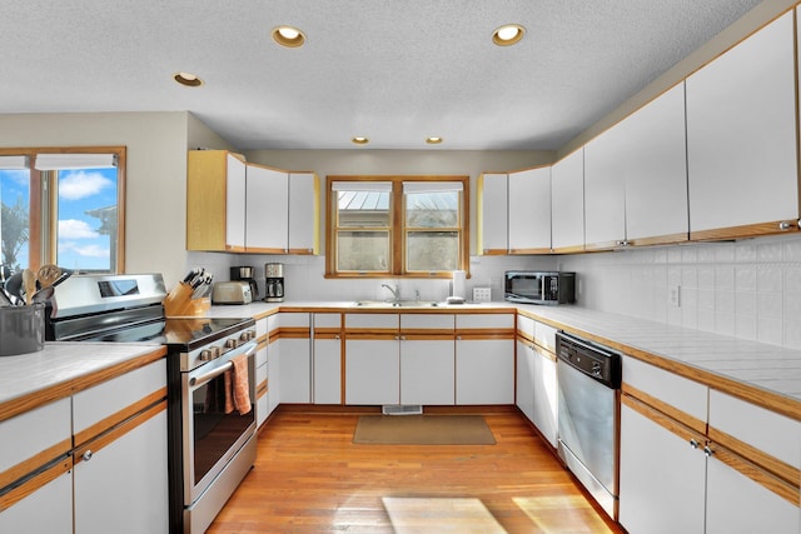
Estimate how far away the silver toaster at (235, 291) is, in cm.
319.5
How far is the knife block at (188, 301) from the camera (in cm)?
242.2
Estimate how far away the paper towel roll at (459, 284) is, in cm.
352.5
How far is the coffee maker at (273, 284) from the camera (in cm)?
346.1
